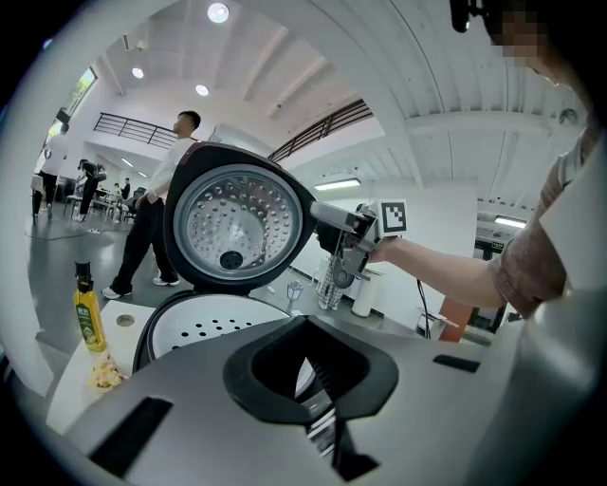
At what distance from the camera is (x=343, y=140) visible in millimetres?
1920

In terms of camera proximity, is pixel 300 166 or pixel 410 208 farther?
pixel 300 166

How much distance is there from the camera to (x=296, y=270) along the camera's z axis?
417.0cm

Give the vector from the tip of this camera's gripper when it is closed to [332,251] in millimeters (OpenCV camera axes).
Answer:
(56, -40, 196)

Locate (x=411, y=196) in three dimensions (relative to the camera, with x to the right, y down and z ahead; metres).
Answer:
(1.974, -0.900, 2.178)

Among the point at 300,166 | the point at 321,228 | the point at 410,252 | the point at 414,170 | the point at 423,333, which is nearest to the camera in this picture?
the point at 410,252

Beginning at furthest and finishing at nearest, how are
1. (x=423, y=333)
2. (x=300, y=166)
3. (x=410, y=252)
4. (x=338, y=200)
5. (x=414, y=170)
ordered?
(x=338, y=200) > (x=300, y=166) > (x=414, y=170) > (x=423, y=333) > (x=410, y=252)

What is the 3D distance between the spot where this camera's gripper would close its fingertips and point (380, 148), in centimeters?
232.2

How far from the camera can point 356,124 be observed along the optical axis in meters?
1.754

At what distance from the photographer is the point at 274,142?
6.049 metres

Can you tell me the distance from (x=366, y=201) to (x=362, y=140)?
4.724 feet

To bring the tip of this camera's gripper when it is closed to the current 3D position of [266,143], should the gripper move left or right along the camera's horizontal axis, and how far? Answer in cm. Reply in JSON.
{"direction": "left", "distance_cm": 172.6}

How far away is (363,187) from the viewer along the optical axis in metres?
2.985

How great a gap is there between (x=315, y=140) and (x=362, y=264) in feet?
11.249

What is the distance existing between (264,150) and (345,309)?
24.562ft

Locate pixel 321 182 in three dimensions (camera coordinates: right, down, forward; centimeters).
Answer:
(48.5, -169.0, 366.7)

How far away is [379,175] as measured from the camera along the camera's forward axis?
255.4 centimetres

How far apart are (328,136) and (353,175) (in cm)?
101.5

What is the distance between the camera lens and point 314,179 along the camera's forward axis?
3.702m

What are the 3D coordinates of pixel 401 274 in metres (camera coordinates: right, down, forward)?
(1.657, 0.499, 2.106)

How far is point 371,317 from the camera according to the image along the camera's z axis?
2.095 m

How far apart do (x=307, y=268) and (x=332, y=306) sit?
5.730 ft

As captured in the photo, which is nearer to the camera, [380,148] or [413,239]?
[380,148]

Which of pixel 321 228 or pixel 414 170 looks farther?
pixel 414 170

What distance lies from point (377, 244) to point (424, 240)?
248.7 cm

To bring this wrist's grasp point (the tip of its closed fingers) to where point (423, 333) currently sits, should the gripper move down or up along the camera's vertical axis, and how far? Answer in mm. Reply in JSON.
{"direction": "down", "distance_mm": 1105}

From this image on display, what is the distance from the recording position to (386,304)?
2173mm
